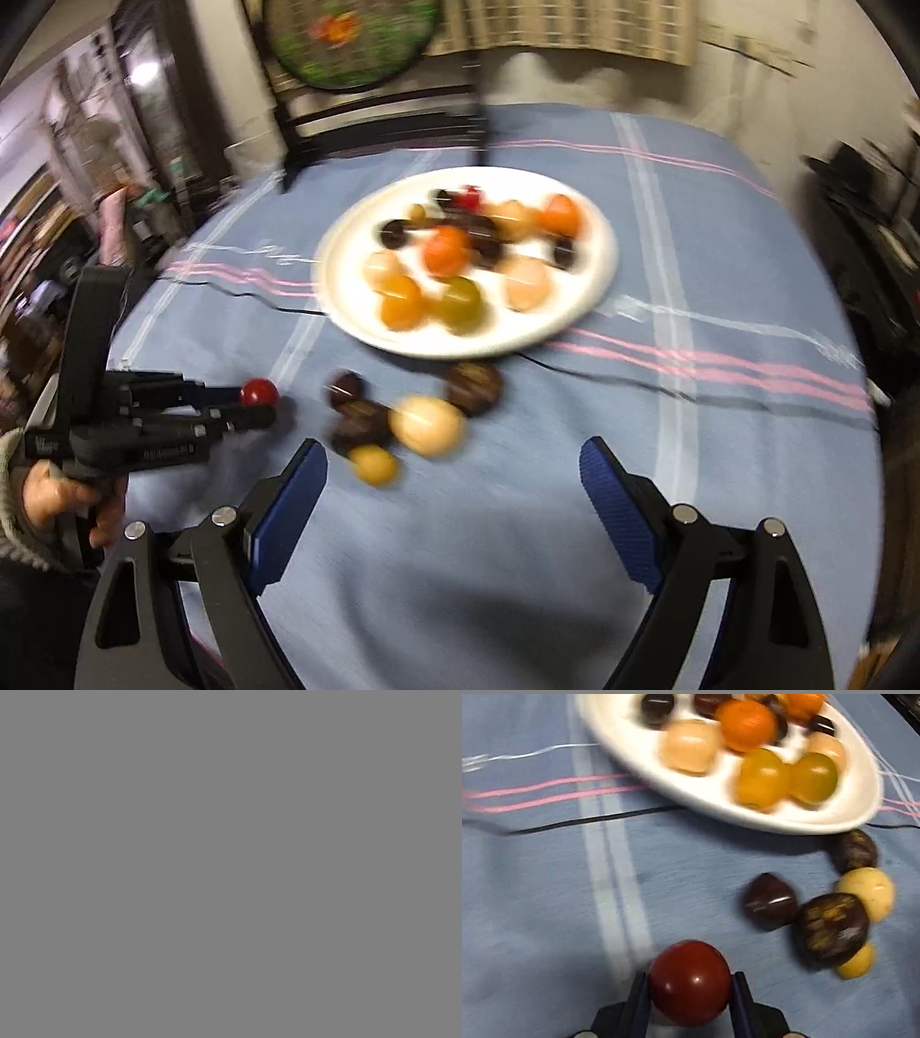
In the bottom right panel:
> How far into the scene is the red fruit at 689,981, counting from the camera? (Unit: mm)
108
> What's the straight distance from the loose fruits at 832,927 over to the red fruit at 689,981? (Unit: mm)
87
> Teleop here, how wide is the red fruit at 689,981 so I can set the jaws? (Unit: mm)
30
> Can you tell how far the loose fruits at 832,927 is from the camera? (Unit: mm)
153
